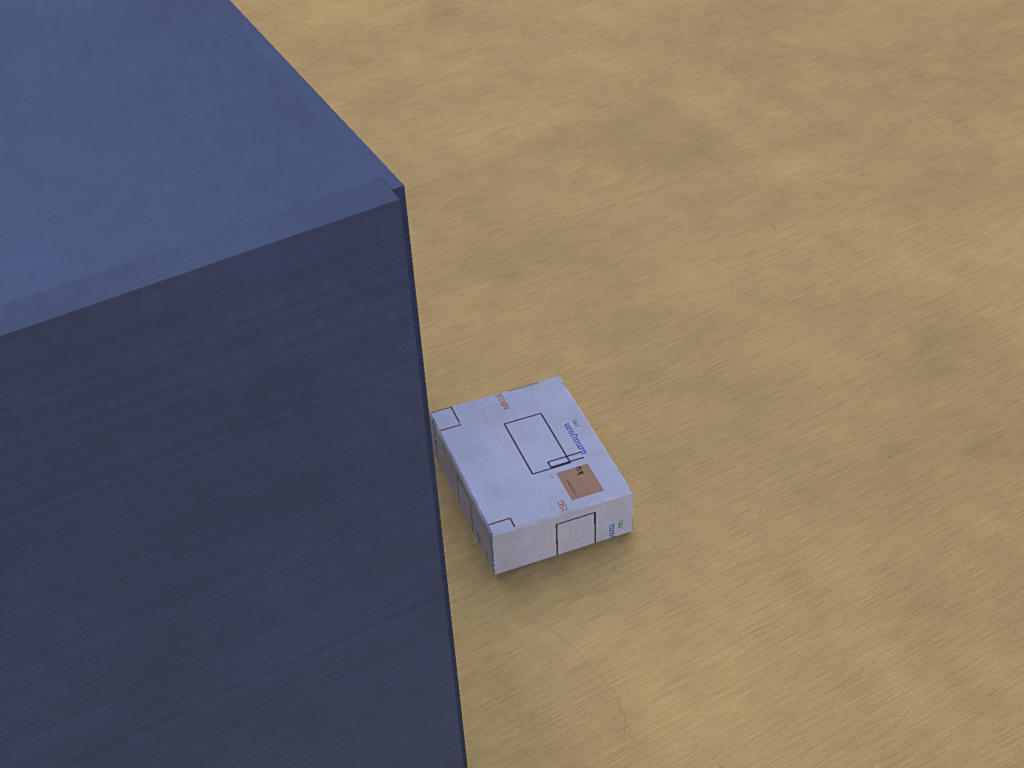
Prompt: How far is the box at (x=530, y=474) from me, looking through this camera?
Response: 0.534 m.

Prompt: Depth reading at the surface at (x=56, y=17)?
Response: 0.381 m.

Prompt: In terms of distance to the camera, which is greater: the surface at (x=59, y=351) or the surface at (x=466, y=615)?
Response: The surface at (x=466, y=615).

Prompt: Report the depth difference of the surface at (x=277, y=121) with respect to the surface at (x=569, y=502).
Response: -0.186 m.

